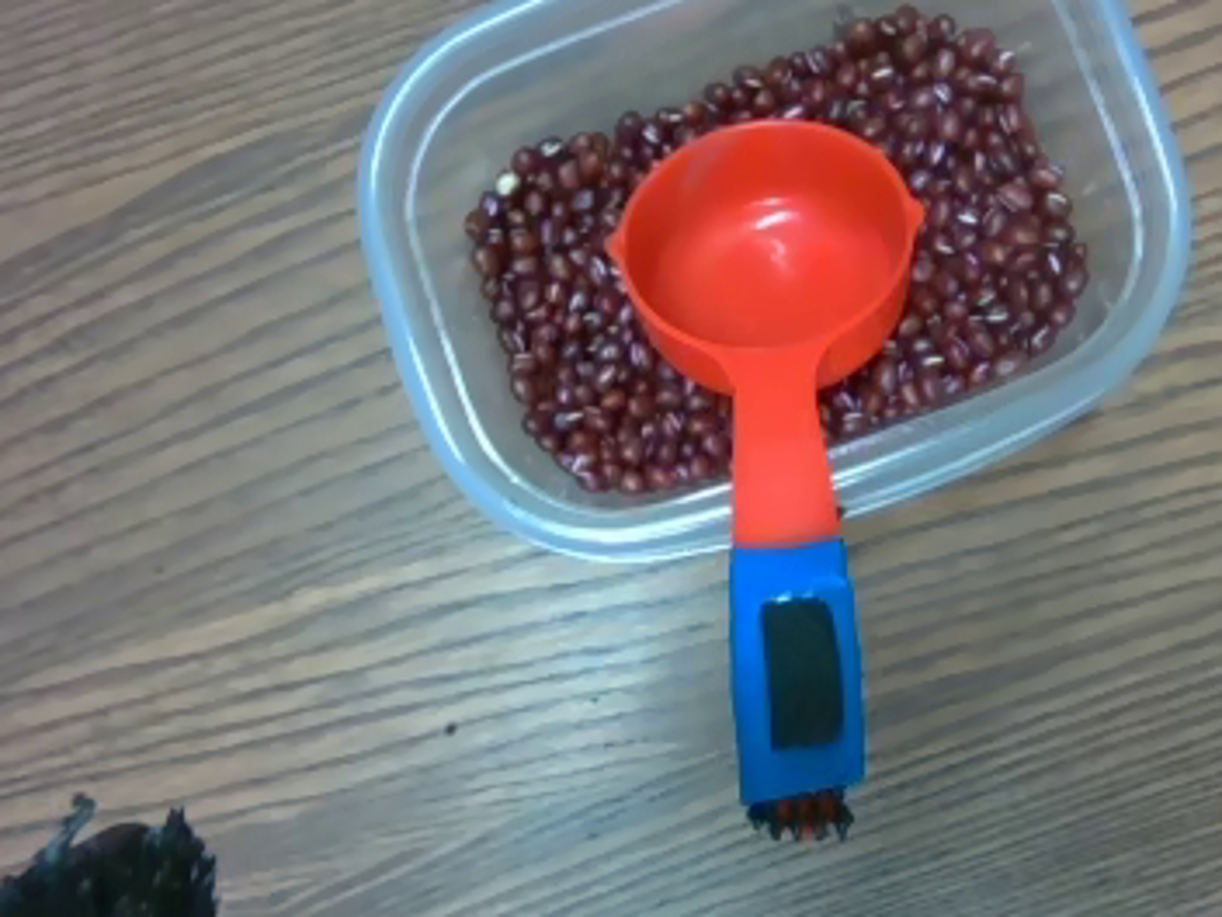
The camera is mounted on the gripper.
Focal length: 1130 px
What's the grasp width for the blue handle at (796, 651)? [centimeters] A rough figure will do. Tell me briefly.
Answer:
The blue handle at (796, 651) has a width of 2 cm.
